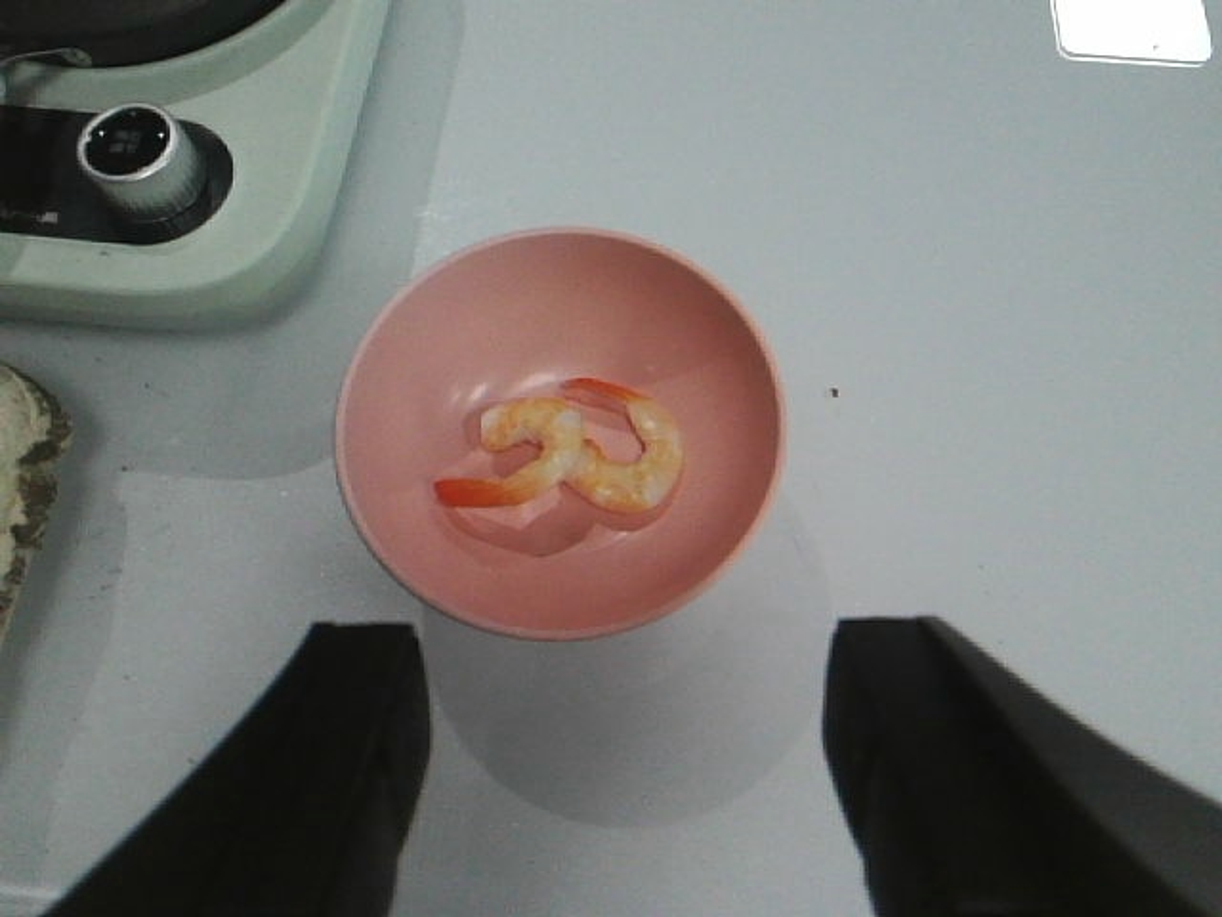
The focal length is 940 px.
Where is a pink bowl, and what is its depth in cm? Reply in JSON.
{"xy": [527, 310], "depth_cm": 32.3}
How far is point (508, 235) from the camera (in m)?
0.301
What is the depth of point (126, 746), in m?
0.302
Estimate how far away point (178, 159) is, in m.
0.301
